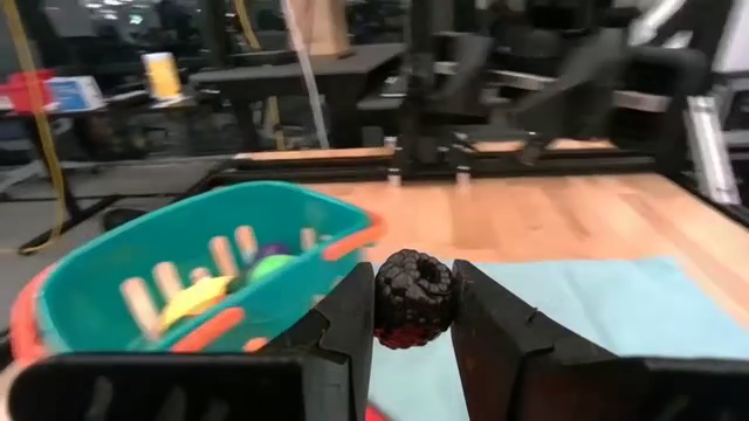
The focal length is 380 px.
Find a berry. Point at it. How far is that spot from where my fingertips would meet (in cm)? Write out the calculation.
Where the fingertips would meet: pixel (413, 281), depth ≈ 11.0 cm
Berry: pixel (412, 297), depth ≈ 8.9 cm
Ahead = object depth − fingertip depth = 8.9 − 11.0 = -2.1 cm
Right of the fingertips ≈ -0.2 cm
Down from the fingertips ≈ 0.0 cm
Total distance = √(ahead² + right² + down²) = √((-2.1)² + (-0.2)² + 0.0²) = 2.1 cm
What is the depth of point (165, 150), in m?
3.65
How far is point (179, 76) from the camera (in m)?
1.93
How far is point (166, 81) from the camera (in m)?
1.83
